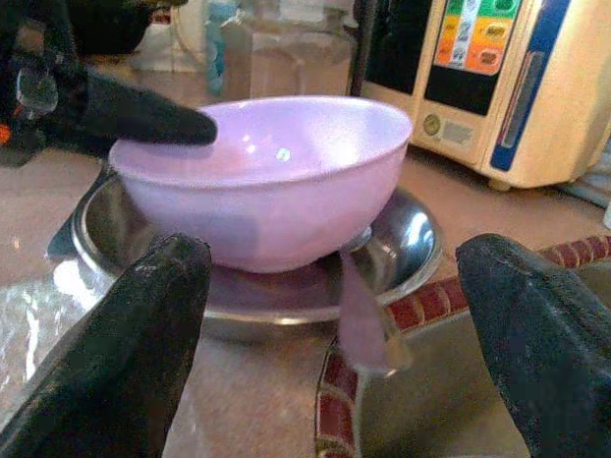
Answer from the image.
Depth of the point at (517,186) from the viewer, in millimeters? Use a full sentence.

The z-distance from the camera to the point at (517,186) is 312 millimeters.

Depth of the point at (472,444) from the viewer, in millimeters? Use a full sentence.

The z-distance from the camera to the point at (472,444) is 274 millimeters.

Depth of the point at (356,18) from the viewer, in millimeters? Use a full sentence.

The z-distance from the camera to the point at (356,18) is 397 millimeters.

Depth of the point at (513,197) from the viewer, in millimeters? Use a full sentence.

The z-distance from the camera to the point at (513,197) is 347 millimeters.

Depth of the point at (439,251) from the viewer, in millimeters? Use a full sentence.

The z-distance from the camera to the point at (439,251) is 182 millimeters.

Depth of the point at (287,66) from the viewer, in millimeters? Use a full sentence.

The z-distance from the camera to the point at (287,66) is 358 millimeters.

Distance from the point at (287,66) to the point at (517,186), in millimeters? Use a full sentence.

The estimated distance from the point at (287,66) to the point at (517,186) is 224 millimeters.

